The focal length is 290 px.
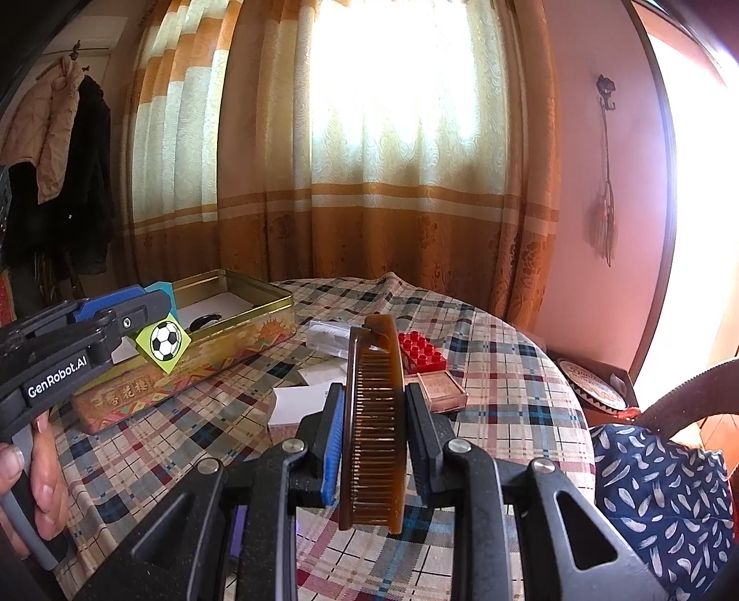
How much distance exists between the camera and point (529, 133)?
0.457 meters

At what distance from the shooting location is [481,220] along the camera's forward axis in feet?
2.016

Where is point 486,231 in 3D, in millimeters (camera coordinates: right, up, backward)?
(267, 205, -608)

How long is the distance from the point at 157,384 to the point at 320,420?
210mm

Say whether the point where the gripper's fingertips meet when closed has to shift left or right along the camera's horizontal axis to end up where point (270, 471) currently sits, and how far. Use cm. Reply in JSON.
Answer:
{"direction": "left", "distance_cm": 2.8}

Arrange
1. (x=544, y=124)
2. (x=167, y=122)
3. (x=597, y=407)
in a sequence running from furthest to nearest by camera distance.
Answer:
(x=167, y=122), (x=597, y=407), (x=544, y=124)

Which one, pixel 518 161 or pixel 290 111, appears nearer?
pixel 518 161

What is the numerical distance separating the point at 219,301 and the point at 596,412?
795 millimetres

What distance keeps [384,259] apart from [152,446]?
0.656 m

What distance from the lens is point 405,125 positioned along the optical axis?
60.2 cm

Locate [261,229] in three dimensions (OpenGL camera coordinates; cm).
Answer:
(-34.5, 27.7, -79.9)

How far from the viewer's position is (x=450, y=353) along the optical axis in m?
0.298

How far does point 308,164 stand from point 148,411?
2.321 ft

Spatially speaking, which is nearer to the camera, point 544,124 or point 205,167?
point 544,124

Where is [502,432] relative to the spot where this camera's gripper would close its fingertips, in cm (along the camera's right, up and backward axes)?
(9.5, -4.8, -5.5)

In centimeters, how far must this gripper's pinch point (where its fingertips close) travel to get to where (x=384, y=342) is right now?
2.6

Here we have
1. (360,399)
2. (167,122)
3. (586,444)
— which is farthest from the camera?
(167,122)

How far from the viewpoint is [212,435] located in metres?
0.184

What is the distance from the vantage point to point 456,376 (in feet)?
0.860

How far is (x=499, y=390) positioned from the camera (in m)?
0.231

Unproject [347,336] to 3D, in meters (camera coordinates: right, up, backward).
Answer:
(-0.022, -0.015, -0.246)

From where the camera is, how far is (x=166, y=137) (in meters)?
0.800

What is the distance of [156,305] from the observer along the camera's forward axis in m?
0.132

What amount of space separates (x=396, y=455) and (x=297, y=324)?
0.301 metres

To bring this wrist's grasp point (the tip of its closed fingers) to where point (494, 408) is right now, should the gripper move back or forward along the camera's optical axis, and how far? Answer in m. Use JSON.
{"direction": "forward", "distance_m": 0.082}

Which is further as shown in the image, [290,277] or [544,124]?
[290,277]

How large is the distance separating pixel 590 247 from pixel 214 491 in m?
0.890
